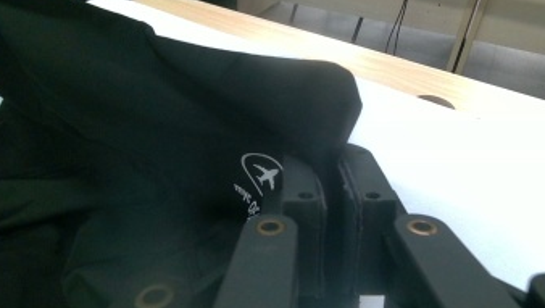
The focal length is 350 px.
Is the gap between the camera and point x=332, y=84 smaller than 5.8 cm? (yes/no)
no
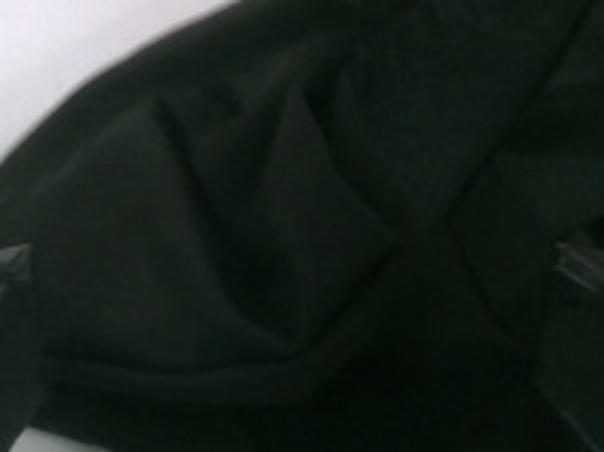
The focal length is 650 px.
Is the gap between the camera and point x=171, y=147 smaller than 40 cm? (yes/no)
yes
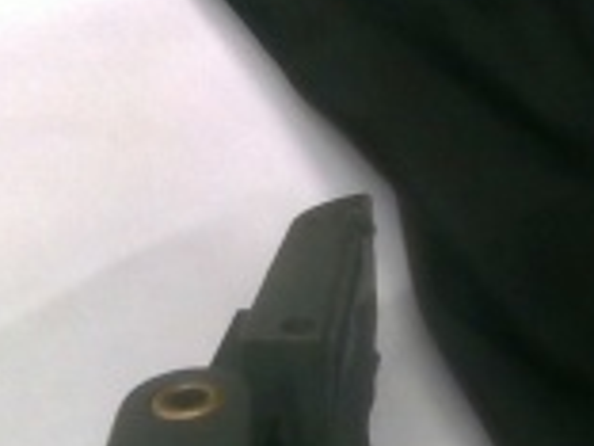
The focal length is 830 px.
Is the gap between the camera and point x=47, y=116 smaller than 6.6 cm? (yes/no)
no
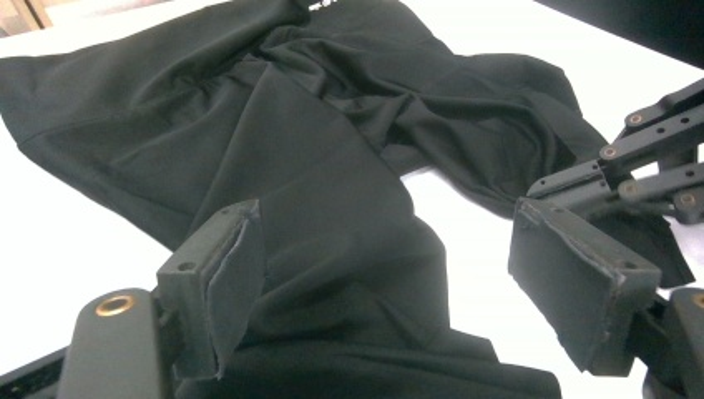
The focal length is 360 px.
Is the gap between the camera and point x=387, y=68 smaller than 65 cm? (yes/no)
yes
